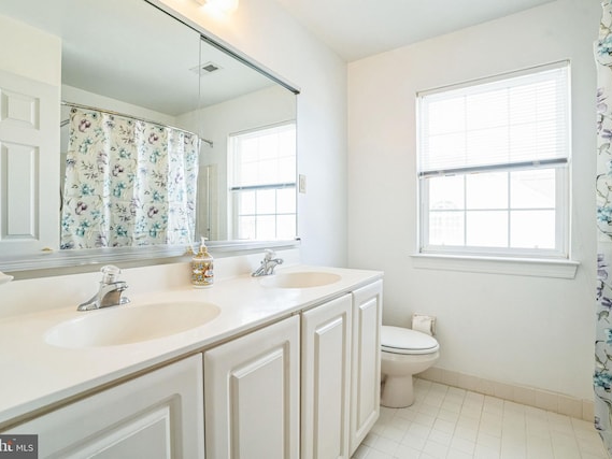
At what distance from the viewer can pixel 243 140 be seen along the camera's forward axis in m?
1.56

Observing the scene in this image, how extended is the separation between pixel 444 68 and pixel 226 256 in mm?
1928

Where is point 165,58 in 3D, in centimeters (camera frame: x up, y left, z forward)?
(69, 57, 120)

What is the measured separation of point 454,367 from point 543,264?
87 centimetres

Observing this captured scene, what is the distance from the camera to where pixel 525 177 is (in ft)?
6.13

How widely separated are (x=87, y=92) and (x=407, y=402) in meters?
2.17

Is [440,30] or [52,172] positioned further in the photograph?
[440,30]

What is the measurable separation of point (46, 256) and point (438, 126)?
2.27m

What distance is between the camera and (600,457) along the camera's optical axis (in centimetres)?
140

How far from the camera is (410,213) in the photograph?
7.12 ft

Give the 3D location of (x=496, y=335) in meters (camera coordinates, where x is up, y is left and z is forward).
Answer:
(-0.68, -1.22, 1.90)

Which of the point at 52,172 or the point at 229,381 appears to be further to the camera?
the point at 52,172

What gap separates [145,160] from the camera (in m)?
1.14

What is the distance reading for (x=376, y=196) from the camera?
2.31 metres

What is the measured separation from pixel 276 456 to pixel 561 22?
257 centimetres

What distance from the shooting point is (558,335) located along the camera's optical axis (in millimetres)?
1738

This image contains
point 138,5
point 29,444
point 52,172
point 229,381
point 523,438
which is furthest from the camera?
point 523,438

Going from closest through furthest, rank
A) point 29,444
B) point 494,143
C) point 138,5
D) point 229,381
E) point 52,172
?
point 29,444 < point 229,381 < point 52,172 < point 138,5 < point 494,143

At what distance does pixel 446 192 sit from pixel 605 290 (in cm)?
102

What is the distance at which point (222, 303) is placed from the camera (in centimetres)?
96

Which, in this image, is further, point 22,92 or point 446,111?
point 446,111

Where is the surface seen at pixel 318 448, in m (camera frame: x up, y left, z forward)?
(-0.79, -0.05, 1.08)

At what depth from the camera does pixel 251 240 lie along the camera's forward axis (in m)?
1.61
